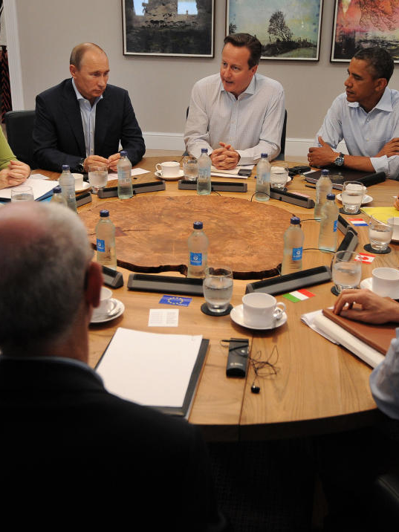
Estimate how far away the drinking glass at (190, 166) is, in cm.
312.1
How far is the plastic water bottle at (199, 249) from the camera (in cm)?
193.4
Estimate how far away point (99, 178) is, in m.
2.861
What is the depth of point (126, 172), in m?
2.758
